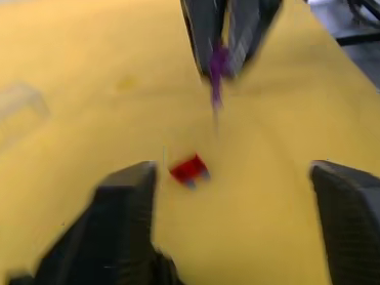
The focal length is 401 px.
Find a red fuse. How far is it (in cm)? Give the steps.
Position in the image: (189, 169)
Edges: (176, 180), (203, 163)
Apparent span = √((203 − 176)² + (180 − 163)²) = 32 px
Actual span ≈ 1.9 cm
Distance = focal length × actual span ÷ apparent span = 401 × 1.9 ÷ 32 = 23.8 cm
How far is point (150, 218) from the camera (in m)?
0.087
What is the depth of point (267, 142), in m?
0.243
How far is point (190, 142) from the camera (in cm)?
25.4
